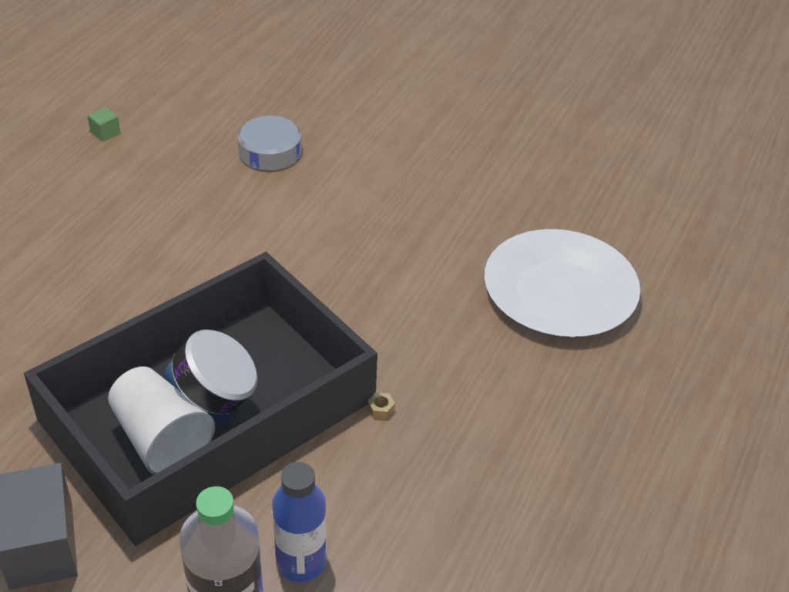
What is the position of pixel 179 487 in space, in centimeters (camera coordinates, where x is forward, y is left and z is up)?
(108.6, 20.6, -18.4)

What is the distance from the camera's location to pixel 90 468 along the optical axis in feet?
3.597

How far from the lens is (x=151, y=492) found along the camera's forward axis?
1.060 m

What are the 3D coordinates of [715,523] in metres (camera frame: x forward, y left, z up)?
(1.137, -0.322, -0.229)

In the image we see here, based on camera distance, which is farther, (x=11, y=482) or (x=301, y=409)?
(x=301, y=409)

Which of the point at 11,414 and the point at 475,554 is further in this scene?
the point at 11,414

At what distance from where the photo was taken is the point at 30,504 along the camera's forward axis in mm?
1048

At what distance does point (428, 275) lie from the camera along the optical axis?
1.382m

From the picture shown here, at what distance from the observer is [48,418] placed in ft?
3.771

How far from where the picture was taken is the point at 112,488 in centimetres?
106.1

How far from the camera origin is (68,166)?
1507 mm

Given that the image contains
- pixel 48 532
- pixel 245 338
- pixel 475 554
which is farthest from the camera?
pixel 245 338

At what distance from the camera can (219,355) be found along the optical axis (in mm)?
1148

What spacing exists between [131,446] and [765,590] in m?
0.647

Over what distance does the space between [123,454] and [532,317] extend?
0.488 m

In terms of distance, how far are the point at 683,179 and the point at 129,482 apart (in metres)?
0.841

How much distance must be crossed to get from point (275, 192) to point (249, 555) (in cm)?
63.6
